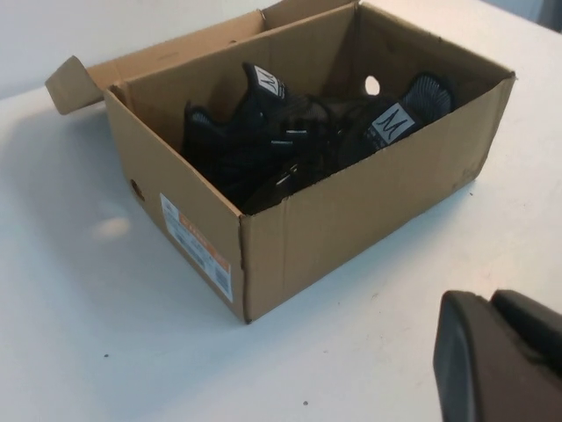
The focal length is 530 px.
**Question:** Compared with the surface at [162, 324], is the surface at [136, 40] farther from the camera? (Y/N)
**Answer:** Y

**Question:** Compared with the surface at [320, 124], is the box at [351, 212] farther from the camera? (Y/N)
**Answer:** N

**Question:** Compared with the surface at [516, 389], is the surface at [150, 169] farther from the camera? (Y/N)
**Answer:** Y

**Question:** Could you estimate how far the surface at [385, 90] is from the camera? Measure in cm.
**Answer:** Estimated at 61.9 cm.

